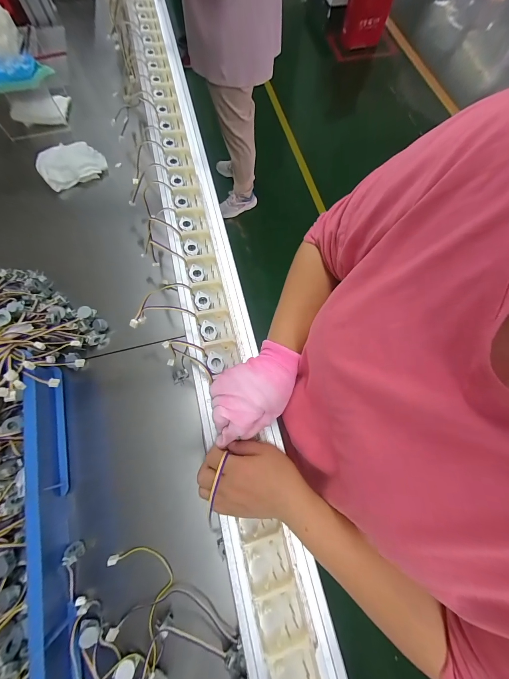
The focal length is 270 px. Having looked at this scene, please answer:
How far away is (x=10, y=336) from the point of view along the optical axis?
42.6 centimetres

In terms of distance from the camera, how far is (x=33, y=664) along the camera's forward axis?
0.313 meters

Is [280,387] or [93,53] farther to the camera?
[93,53]

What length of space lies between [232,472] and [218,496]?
36 mm

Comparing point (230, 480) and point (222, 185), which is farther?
point (222, 185)

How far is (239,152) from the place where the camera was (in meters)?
1.361

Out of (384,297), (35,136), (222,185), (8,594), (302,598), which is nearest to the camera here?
(384,297)

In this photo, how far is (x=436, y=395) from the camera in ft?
0.606

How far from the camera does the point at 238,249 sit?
1560 mm

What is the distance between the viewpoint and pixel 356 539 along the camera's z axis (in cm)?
26.7

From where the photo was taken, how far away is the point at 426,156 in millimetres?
195

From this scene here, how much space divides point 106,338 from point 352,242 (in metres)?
0.494

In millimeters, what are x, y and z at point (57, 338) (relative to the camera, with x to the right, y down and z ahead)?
(-359, -1, 487)

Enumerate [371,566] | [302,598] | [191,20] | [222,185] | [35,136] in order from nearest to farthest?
[371,566] < [302,598] < [35,136] < [191,20] < [222,185]

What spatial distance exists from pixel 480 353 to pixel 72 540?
592 mm

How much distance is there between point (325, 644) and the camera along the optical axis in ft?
0.966

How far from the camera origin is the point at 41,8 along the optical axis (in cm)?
93.8

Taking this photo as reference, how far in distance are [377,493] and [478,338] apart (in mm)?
135

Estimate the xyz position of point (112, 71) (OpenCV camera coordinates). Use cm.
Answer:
(-51.4, -96.6, 96.6)

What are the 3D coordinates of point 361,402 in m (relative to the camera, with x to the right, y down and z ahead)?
(0.090, 0.054, 0.226)

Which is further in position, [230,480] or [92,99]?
[92,99]

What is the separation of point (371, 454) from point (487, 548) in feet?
0.255

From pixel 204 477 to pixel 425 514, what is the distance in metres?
0.219
